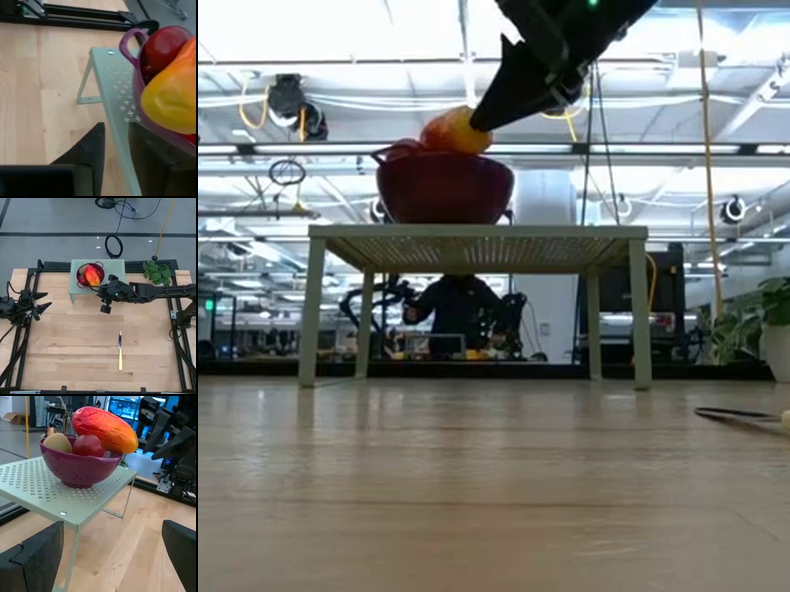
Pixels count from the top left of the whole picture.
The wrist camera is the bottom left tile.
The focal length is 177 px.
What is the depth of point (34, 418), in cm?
519.5
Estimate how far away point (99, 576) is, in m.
0.341
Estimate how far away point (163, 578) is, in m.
0.364
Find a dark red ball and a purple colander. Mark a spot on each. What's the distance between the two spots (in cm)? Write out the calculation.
Dark red ball: at (87, 445), depth ≈ 25.7 cm
Purple colander: at (83, 469), depth ≈ 26.3 cm
Difference across the image ≈ 3.6 cm
Depth difference = 26.3 - 25.7 = 0.6 cm
Total distance = sqrt(difference across the image^2 + depth difference^2) = sqrt(3.6^2 + 0.6^2) = 3.6 cm
